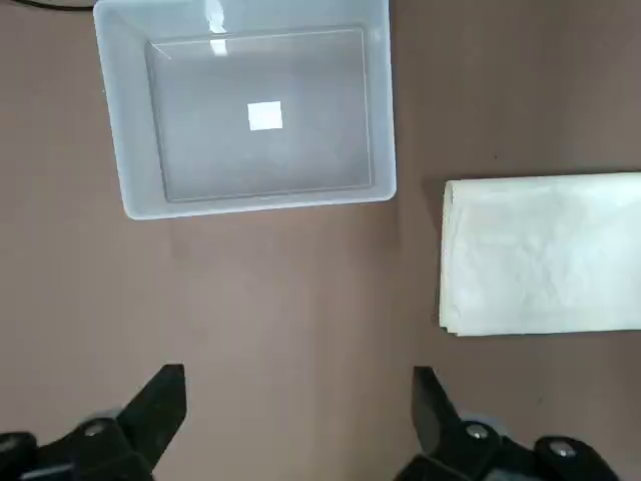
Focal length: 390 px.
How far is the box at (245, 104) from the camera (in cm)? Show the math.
True span: about 32.4 cm
Edge pixels: (109, 110), (391, 98)
Span in the image = sqrt((391 - 109)^2 + (110 - 98)^2) = 282 px
Depth = focal length * true span / span in the image = 390 * 32.4 / 282 = 44.8 cm
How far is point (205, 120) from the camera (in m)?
0.540
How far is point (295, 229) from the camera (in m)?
0.563
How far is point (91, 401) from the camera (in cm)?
59.7
